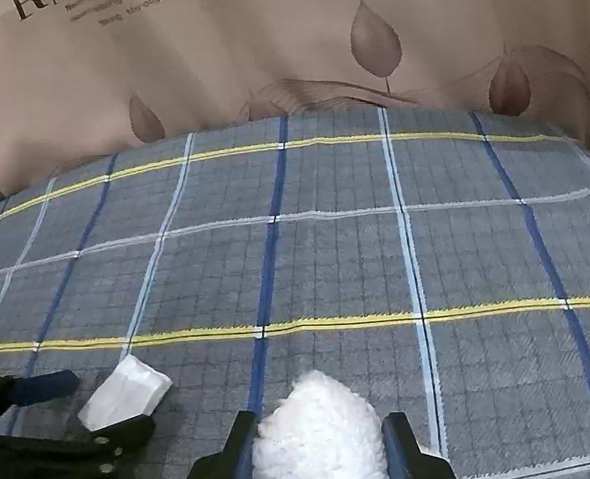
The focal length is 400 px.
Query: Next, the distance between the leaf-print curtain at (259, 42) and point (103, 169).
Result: Around 23.1 cm.
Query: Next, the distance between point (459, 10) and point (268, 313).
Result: Around 35.2 cm.
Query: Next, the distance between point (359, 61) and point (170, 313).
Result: Around 31.4 cm.
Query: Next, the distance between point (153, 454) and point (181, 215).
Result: Around 22.0 cm.
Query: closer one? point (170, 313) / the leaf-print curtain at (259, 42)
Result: Point (170, 313) is the nearer one.
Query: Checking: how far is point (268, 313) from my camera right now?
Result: 26.7 cm, roughly.
